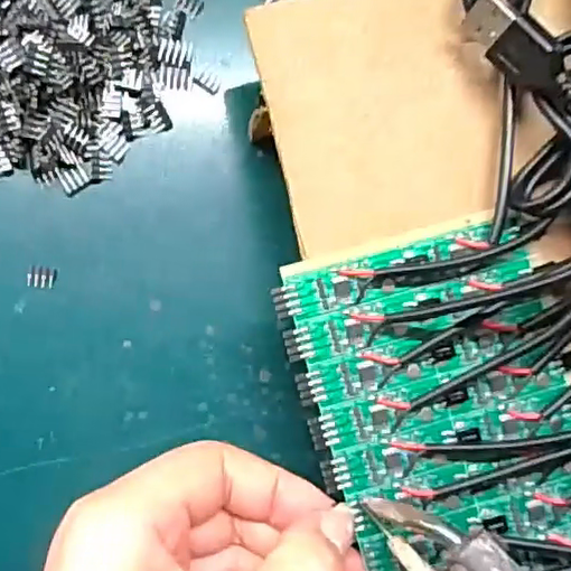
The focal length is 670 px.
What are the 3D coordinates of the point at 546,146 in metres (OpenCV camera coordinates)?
(0.078, -0.042, 0.223)

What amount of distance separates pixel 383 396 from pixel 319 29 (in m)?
0.115

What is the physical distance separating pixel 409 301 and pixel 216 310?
6.6 centimetres

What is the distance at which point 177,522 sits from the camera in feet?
0.573

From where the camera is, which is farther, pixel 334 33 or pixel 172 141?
pixel 172 141

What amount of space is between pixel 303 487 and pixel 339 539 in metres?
0.019

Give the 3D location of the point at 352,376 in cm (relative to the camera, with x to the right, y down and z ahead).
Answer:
(1.9, 2.8, 20.6)

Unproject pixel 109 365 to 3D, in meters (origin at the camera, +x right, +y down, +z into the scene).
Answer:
(-0.062, 0.028, 0.227)

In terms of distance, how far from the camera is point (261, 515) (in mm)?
198

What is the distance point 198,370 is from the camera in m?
0.232

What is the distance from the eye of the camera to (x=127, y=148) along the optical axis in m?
0.237

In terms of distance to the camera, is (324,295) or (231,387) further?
(231,387)

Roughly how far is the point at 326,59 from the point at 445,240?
0.067 metres

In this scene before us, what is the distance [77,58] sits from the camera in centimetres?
22.5

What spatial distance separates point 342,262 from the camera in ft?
0.685

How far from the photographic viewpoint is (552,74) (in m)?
0.208

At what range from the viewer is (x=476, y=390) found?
0.699 feet

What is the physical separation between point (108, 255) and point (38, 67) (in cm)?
6.7

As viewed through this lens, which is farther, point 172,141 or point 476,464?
point 172,141

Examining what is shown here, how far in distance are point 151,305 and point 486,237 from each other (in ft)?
0.359

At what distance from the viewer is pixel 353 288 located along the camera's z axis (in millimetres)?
208
